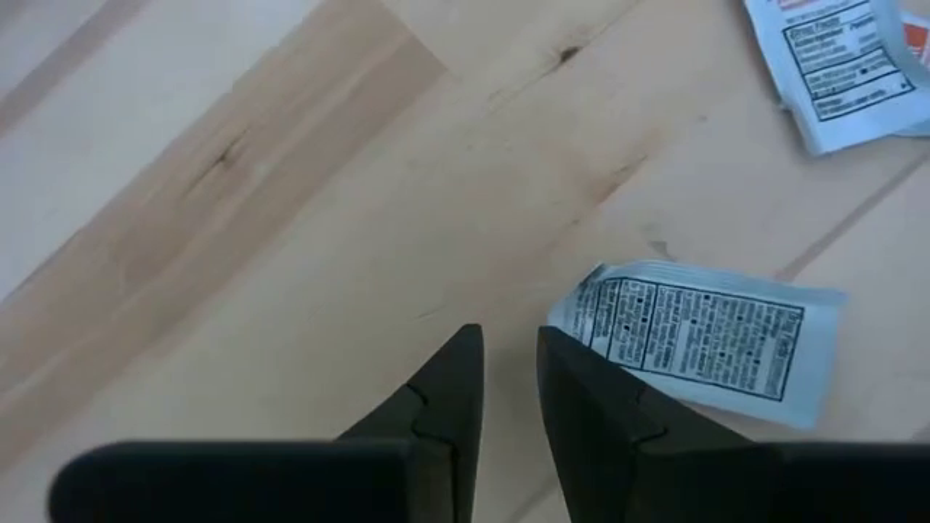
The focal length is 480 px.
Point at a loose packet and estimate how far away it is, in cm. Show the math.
Pixel: (698, 339)
Edges: (550, 313), (832, 361)
Size in the image = √((832 − 550)² + (361 − 313)²) = 286 px
Real size ≈ 6.4 cm
Depth = focal length × real size ÷ size in the image = 480 × 6.4 ÷ 286 = 10.7 cm
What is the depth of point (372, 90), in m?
0.120
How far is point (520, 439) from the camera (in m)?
0.112
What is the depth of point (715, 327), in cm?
11.0
